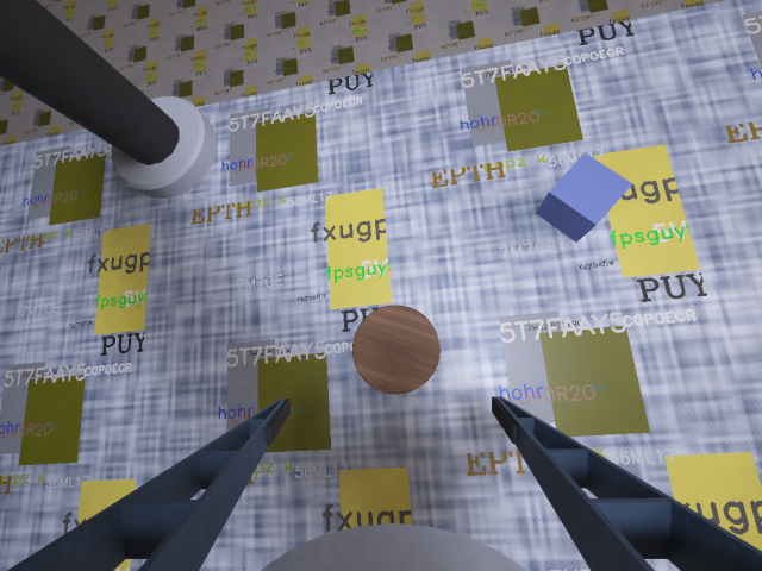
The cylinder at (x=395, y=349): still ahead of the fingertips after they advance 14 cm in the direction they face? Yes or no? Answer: No
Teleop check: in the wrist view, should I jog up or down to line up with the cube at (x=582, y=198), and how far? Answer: Up: 10.0 cm
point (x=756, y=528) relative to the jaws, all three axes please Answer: Right: 21.0 cm, down: 9.1 cm, forward: 4.6 cm
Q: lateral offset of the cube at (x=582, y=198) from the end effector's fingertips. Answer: Right: 12.1 cm
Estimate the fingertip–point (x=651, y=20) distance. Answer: Approximately 35.1 cm
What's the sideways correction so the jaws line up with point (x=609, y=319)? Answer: Right: 14.7 cm
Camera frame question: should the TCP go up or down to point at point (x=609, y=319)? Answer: Up
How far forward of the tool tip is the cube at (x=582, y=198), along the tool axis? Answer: Approximately 8.1 cm
